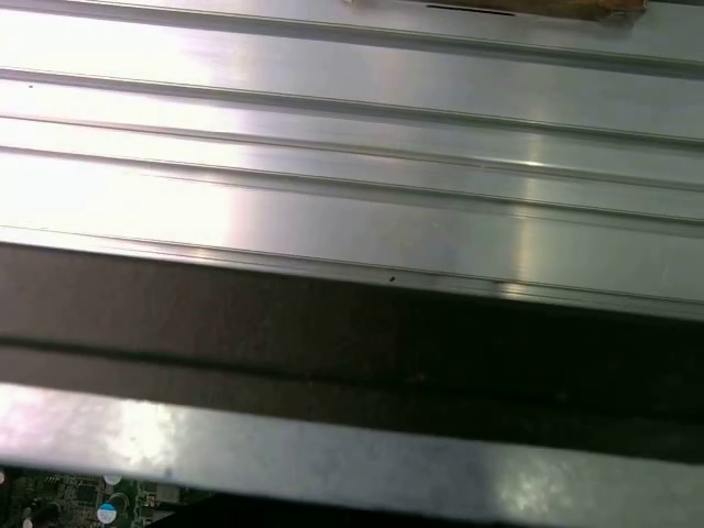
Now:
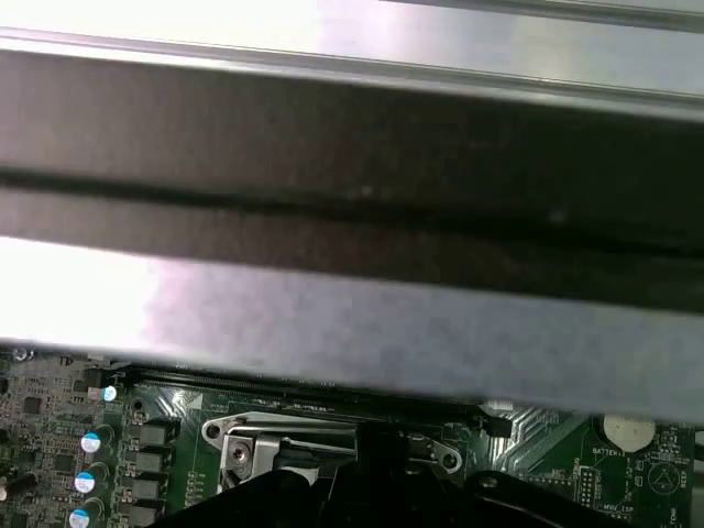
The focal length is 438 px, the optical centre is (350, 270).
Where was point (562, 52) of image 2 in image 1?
[557, 98]
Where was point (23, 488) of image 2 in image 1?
[46, 520]
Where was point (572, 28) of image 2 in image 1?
[566, 75]
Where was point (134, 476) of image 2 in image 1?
[153, 507]
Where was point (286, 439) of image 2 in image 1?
hidden
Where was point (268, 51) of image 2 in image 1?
[279, 96]
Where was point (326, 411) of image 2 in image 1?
hidden
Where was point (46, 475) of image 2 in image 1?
[68, 506]
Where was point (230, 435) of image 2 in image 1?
hidden
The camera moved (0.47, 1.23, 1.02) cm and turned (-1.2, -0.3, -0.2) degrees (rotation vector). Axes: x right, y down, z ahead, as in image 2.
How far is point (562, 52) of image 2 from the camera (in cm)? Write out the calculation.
In image 1: (557, 98)
Lens distortion: small
Without the rotation = (557, 98) rotated by (1.2, 0.3, 0.2) degrees = (562, 88)
Disparity in y = 88 - 52 = 36 px
Pixels from centre = 88 - 270 = -182 px
Depth = (focal length × move down - pixels from centre × move ahead) / disparity = (438 × 1.23 - (-182) × 1.02) / 36 = (538.74 - (-185.64)) / 36 = 724.38 / 36 = 20.1 cm
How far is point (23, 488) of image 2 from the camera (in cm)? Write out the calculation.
In image 1: (46, 520)
Lens distortion: small
Without the rotation = (46, 520) rotated by (1.2, 0.3, 0.2) degrees = (52, 506)
Disparity in x = 52 - 23 = 29 px
Pixels from centre = 52 - 350 = -298 px
Depth = (focal length × move right - pixels from centre × move ahead) / disparity = (438 × 0.47 - (-298) × 1.02) / 29 = (205.86 - (-303.96)) / 29 = 509.82 / 29 = 17.6 cm
